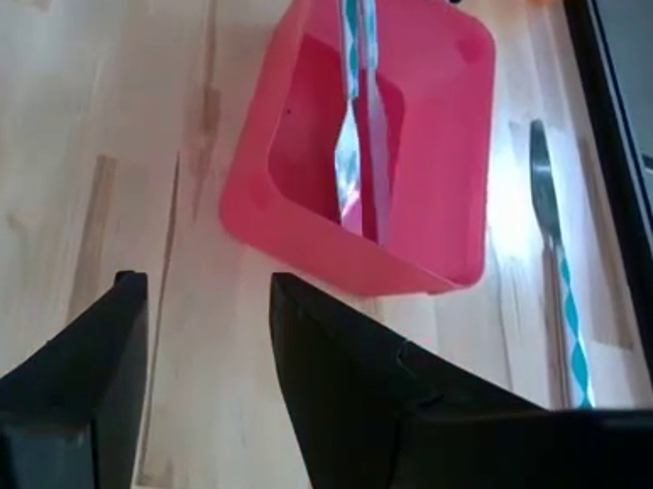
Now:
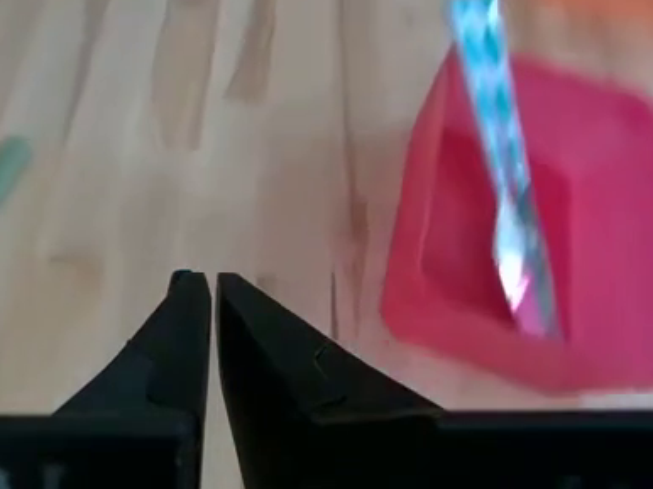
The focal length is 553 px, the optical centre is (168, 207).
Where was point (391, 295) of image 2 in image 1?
[233, 189]
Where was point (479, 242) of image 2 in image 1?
[321, 146]
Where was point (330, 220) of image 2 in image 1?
[182, 108]
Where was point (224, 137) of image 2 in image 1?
[78, 0]
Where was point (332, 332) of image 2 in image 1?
[171, 223]
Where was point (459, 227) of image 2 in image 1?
[305, 132]
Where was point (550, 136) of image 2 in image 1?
[399, 56]
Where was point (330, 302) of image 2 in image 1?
[172, 190]
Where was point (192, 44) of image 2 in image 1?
out of view
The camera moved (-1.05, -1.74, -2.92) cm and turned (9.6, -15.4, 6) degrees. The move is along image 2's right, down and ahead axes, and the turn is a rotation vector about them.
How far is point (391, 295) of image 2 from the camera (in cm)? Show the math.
In image 1: (233, 189)
Lens distortion: small
Without the rotation = (233, 189) rotated by (-9.6, 15.4, -6) degrees = (396, 269)
Parallax in y = 269 - 295 = -26 px
Pixels from centre = 269 - 207 = 62 px
Depth = (focal length × move down - pixels from centre × move ahead) / parallax = (553 × (-1.74) - 62 × (-2.92)) / (-26) = (-962.22 - (-181.04)) / (-26) = -781.18 / (-26) = 30.0 cm
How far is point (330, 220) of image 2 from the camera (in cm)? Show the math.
In image 1: (182, 108)
Lens distortion: small
Without the rotation = (182, 108) rotated by (-9.6, 15.4, -6) degrees = (328, 191)
Parallax in y = 191 - 220 = -29 px
Pixels from centre = 191 - 207 = -16 px
Depth = (focal length × move down - pixels from centre × move ahead) / parallax = (553 × (-1.74) - (-16) × (-2.92)) / (-29) = (-962.22 - 46.72) / (-29) = -1008.94 / (-29) = 34.8 cm
